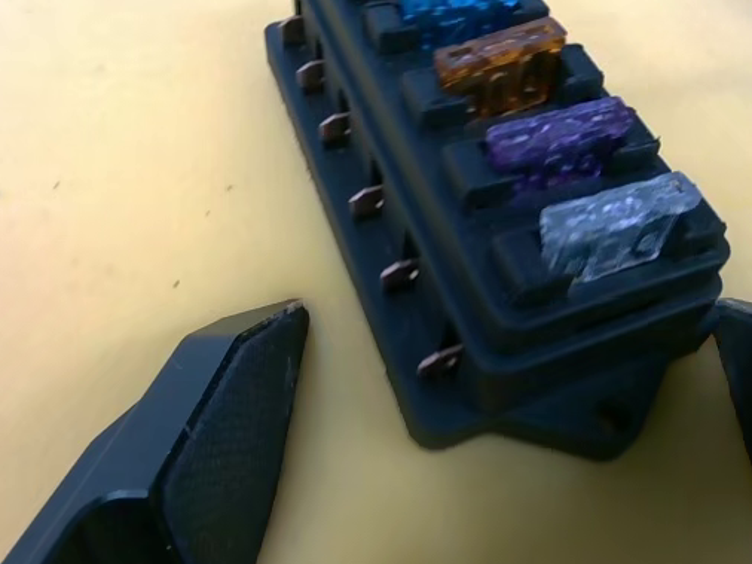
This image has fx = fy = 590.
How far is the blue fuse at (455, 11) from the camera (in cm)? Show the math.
Physical span ~ 1.9 cm
Edges: (402, 16), (516, 6)
Apparent span = sqrt((516 - 402)**2 + (16 - 6)**2) = 114 px
Depth = focal length * physical span / apparent span = 590 * 1.9 / 114 = 9.8 cm
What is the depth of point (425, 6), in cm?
9.5
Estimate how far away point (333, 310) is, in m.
0.105
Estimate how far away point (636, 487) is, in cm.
9.1
